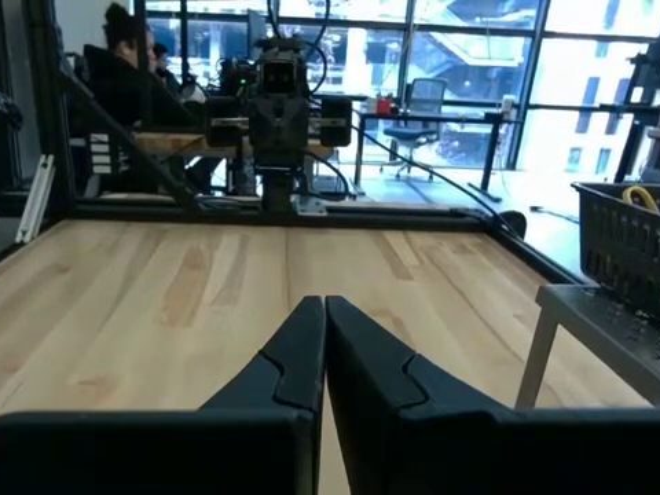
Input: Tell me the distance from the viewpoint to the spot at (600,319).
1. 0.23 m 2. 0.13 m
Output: 1.
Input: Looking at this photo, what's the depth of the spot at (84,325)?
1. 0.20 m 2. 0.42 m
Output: 2.
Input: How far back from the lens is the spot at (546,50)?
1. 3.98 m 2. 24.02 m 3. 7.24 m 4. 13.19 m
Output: 1.
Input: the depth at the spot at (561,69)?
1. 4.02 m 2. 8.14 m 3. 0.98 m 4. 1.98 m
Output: 1.
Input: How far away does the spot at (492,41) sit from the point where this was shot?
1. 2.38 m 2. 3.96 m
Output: 2.
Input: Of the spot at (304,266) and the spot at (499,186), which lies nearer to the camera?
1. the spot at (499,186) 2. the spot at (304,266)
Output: 2.
